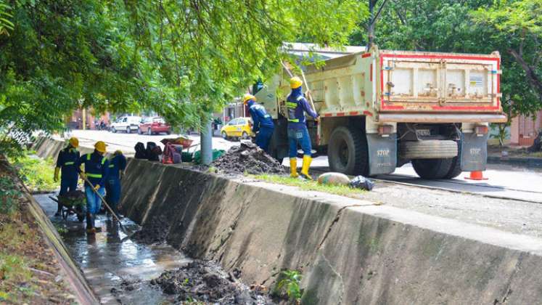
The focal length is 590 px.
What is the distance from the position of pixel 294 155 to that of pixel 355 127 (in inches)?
89.0

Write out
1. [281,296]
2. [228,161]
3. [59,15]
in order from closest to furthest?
[281,296] → [59,15] → [228,161]

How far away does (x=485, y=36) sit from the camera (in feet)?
70.2

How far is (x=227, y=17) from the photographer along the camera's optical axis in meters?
6.59

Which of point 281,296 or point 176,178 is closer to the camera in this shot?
point 281,296

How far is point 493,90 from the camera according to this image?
38.5 feet

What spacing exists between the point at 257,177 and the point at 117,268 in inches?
95.1

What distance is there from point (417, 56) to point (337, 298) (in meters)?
7.23

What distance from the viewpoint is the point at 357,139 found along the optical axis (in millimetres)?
11734

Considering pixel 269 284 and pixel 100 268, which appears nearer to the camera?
pixel 269 284

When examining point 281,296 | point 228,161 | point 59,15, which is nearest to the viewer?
point 281,296

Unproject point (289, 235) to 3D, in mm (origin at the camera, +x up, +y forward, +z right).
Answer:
(-889, 6273, 202)

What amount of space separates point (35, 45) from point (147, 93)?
184 cm

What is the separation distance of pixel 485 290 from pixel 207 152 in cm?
806

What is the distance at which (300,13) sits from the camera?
7.04 metres

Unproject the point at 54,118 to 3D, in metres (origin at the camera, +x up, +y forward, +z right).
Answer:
(0.64, 10.95, -4.04)

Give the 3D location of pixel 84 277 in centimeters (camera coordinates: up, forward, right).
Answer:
(-155, 730, -232)

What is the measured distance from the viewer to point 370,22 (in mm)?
19688

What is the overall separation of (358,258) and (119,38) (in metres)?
5.33

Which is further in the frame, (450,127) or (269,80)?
(450,127)

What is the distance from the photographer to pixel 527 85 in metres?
21.0

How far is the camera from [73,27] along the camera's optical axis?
782 centimetres

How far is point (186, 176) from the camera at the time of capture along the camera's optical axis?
10391mm
